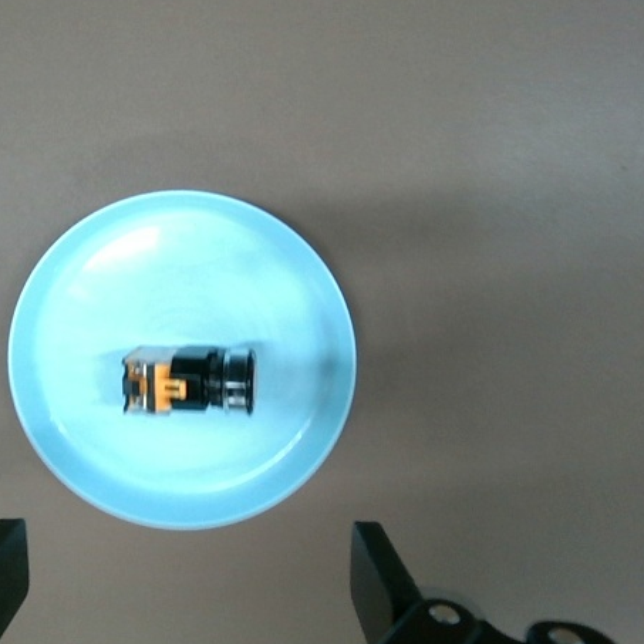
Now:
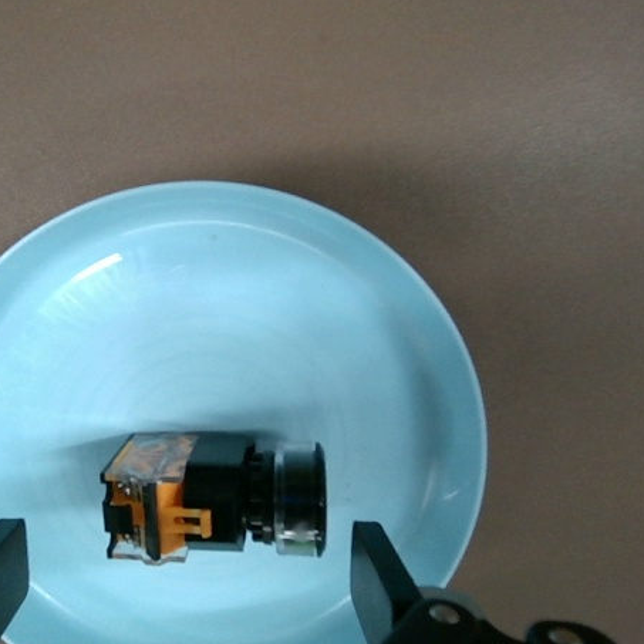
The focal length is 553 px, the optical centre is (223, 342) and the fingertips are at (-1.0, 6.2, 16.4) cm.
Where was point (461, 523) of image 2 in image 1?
[342, 409]
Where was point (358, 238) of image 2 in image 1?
[284, 231]
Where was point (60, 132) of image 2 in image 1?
[104, 158]
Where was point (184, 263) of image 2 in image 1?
[177, 241]
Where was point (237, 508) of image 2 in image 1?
[201, 384]
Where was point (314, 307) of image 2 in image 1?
[258, 272]
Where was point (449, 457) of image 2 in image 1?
[337, 369]
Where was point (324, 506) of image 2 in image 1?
[252, 385]
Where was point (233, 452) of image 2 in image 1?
[201, 352]
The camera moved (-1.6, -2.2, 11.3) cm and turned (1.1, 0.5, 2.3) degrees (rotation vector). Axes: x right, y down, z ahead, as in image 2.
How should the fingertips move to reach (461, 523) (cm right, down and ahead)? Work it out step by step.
Same point in image 1: (342, 409)
Lens distortion: small
With the camera's turn undone = (342, 409) rotated by (-1.1, -0.5, -2.3) degrees = (340, 415)
Shift in x = 340 - 461 = -121 px
Pixels from centre = 340 - 223 = 117 px
Depth = (focal length * move right - pixels from centre * move ahead) / shift = (553 * (-1.6) - 117 * 11.3) / (-121) = (-884.8 - 1322.1) / (-121) = -2206.9 / (-121) = 18.2 cm
Right of the camera = (x - centre x) * depth / focal length = (461 - 223) * 18.2 / 553 = 7.8 cm
Down from the camera = (y - centre y) * depth / focal length = (523 - 342) * 18.2 / 553 = 6.0 cm
Offset = (right, down, depth) - fingertips = (7.8, 6.0, 18.2) - (-1.0, 6.2, 16.4) = (8.8, -0.2, 1.8) cm
Between the fingers? no
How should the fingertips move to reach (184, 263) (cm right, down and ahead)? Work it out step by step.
Same point in image 1: (177, 241)
Lens distortion: small
With the camera's turn undone = (177, 241) rotated by (-1.1, -0.5, -2.3) degrees = (169, 254)
Shift in x = 169 - 184 = -15 px
Pixels from centre = 169 - 223 = -54 px
Depth = (focal length * move right - pixels from centre * move ahead) / shift = (553 * (-1.6) - (-54) * 11.3) / (-15) = (-884.8 - (-610.2)) / (-15) = -274.6 / (-15) = 18.3 cm
Right of the camera = (x - centre x) * depth / focal length = (184 - 223) * 18.3 / 553 = -1.3 cm
Down from the camera = (y - centre y) * depth / focal length = (263 - 342) * 18.3 / 553 = -2.6 cm
Offset = (right, down, depth) - fingertips = (-1.3, -2.6, 18.3) - (-1.0, 6.2, 16.4) = (-0.3, -8.8, 1.9) cm
Between the fingers? no
